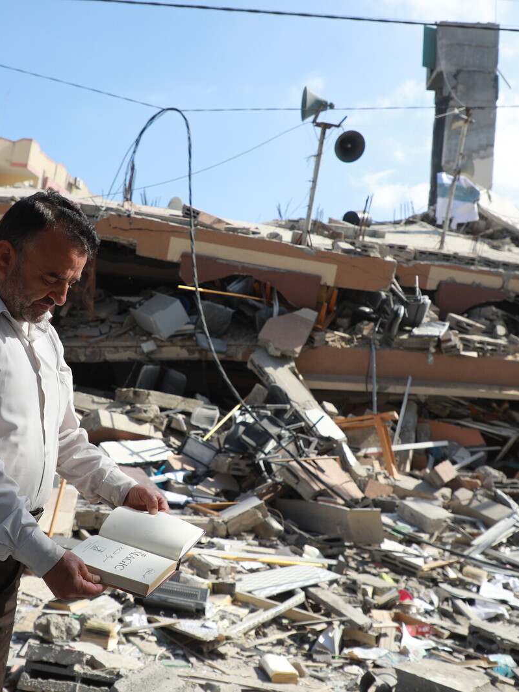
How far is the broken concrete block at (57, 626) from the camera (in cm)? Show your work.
Endpoints: (33, 628), (81, 628)
Physical size ≈ 27.7 cm
Size in pixels = 81 − 33 = 48 px
Focal length ≈ 650 px
Depth = focal length × physical size / size in pixels = 650 × 27.7 / 48 = 375.1 cm
